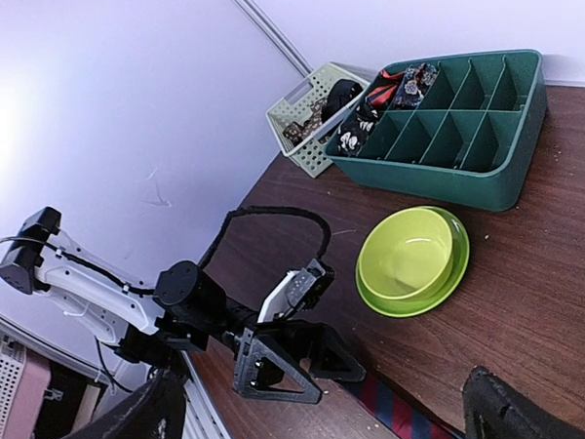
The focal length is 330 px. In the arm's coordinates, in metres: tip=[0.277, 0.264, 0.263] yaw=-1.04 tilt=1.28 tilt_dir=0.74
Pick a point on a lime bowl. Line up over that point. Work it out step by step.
Lime bowl: pixel (404, 261)
Where the gripper would land: (479, 435)
Gap right in the image: about -0.036 m
Gap up in the image: about 0.214 m
Image right, in the arm's axes = (cos(yaw), sin(yaw)) = (cos(-1.04), sin(-1.04)) = (0.506, -0.862)
Image up, in the arm's axes = (-sin(yaw), cos(yaw)) = (0.862, 0.506)
Move = gap right * image right + gap up * image up = -0.036 * (0.506, -0.862) + 0.214 * (0.862, 0.506) = (0.166, 0.139) m
New position = tip + move = (0.277, 0.264) + (0.166, 0.139) = (0.443, 0.403) m
Distance to move = sqrt(0.166^2 + 0.139^2) = 0.217 m
Lined up before the move (within 0.02 m)? 0.217 >= 0.02, so no
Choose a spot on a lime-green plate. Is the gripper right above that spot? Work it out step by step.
Lime-green plate: pixel (395, 308)
Where the gripper would land: (479, 435)
Gap right in the image: about -0.059 m
Gap up in the image: about 0.159 m
Image right, in the arm's axes = (cos(yaw), sin(yaw)) = (cos(-1.04), sin(-1.04)) = (0.506, -0.862)
Image up, in the arm's axes = (-sin(yaw), cos(yaw)) = (0.862, 0.506)
Move = gap right * image right + gap up * image up = -0.059 * (0.506, -0.862) + 0.159 * (0.862, 0.506) = (0.107, 0.131) m
New position = tip + move = (0.277, 0.264) + (0.107, 0.131) = (0.384, 0.395) m
Distance to move = sqrt(0.107^2 + 0.131^2) = 0.169 m
Lined up (within 0.02 m)? 0.169 >= 0.02, so no
